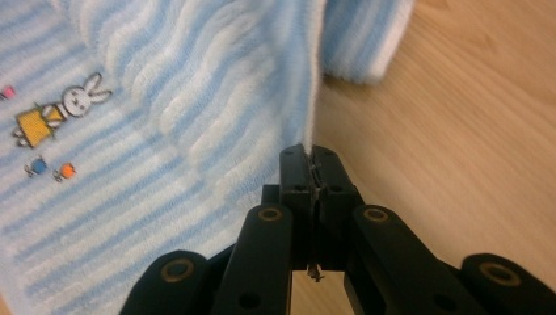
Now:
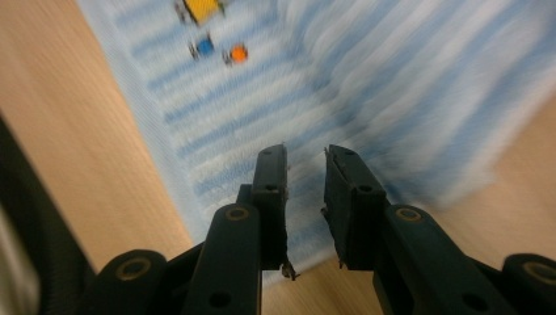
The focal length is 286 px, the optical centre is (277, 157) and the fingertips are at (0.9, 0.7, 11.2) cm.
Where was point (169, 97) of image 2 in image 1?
[7, 212]
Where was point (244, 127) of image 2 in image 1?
[68, 234]
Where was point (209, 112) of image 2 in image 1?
[41, 222]
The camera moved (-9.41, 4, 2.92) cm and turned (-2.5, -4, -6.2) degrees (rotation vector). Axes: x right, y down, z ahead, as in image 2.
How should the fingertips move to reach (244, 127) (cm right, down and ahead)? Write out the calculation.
Same point in image 1: (68, 234)
Lens distortion: small
With the camera's turn undone = (68, 234) rotated by (2.5, 4, 6.2) degrees = (93, 197)
Parallax in x = 93 - 244 = -151 px
Pixels from centre = 93 - 277 = -184 px
Depth = (focal length · move right - pixels from centre · move ahead) / parallax = (286 · (-9.41) - (-184) · 2.92) / (-151) = (-2691.26 - (-537.28)) / (-151) = -2153.98 / (-151) = 14.3 cm
Right of the camera = (x - centre x) · depth / focal length = (244 - 277) · 14.3 / 286 = -1.7 cm
Down from the camera = (y - centre y) · depth / focal length = (127 - 157) · 14.3 / 286 = -1.5 cm
Offset = (right, down, depth) - fingertips = (-1.7, -1.5, 14.3) - (0.9, 0.7, 11.2) = (-2.6, -2.2, 3.1) cm
Would closing now pinch that exact spot? no
